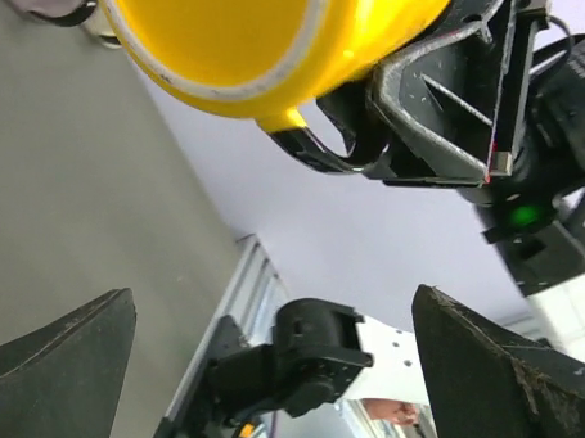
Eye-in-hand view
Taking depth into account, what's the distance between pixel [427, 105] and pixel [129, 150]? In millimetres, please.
403 millimetres.
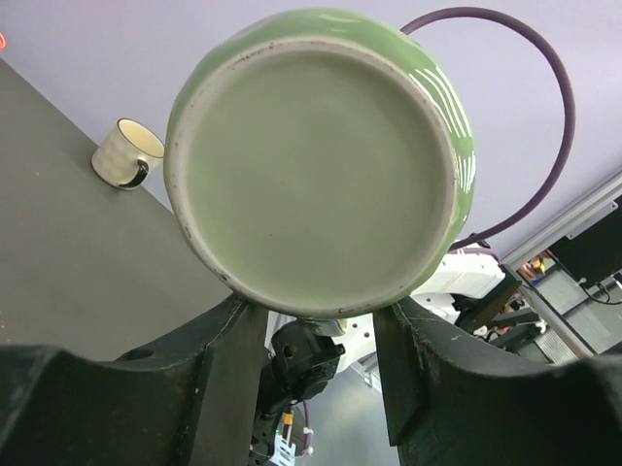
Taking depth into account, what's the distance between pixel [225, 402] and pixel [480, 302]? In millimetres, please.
506 millimetres.
